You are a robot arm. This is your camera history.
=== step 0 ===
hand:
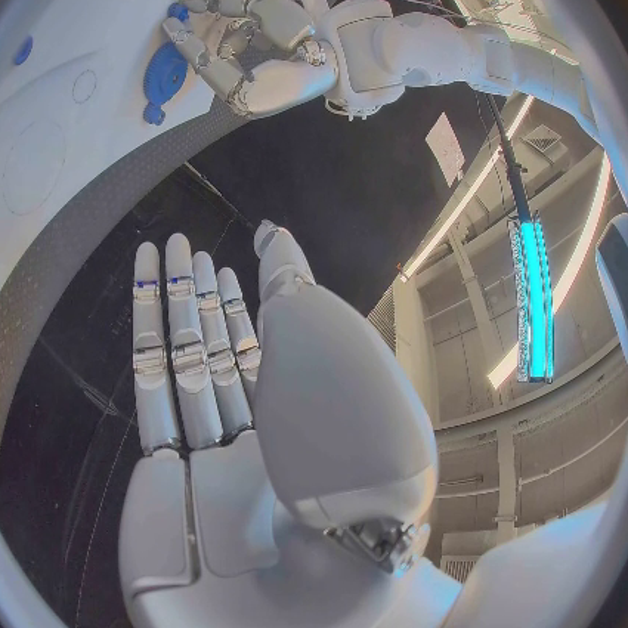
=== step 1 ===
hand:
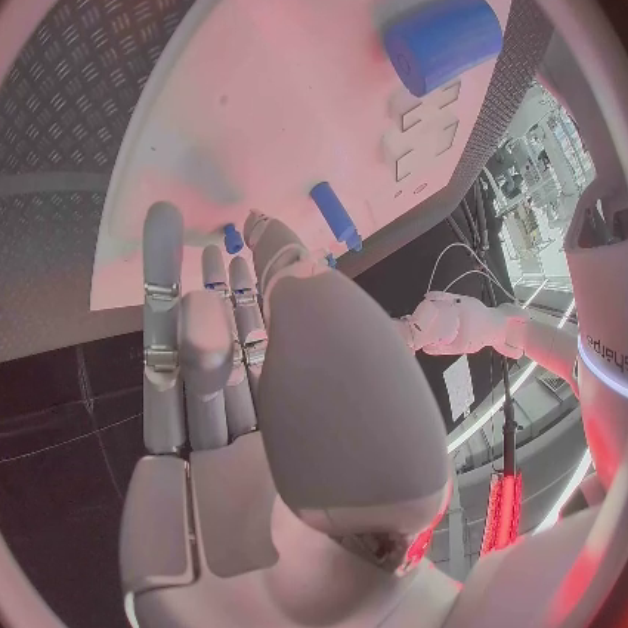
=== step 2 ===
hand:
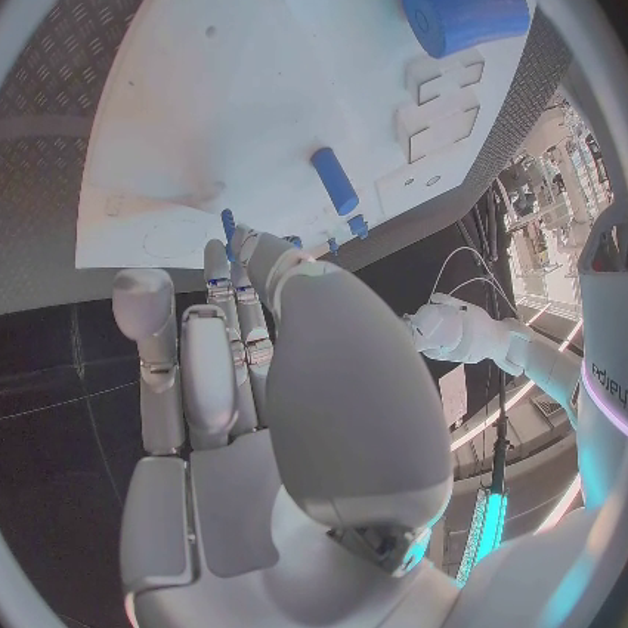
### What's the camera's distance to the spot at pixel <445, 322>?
It's about 0.34 m away.

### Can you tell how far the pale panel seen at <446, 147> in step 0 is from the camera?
It's about 0.86 m away.

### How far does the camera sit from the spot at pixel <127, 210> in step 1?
It's 0.07 m away.

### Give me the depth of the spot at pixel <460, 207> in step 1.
Its depth is about 0.69 m.

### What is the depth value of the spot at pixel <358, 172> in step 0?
The spot at pixel <358, 172> in step 0 sits about 0.91 m away.

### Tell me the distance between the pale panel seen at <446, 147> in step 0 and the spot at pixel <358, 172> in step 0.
It's about 0.58 m.

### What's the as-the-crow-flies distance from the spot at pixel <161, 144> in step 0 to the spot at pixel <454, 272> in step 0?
My estimate is 3.97 m.

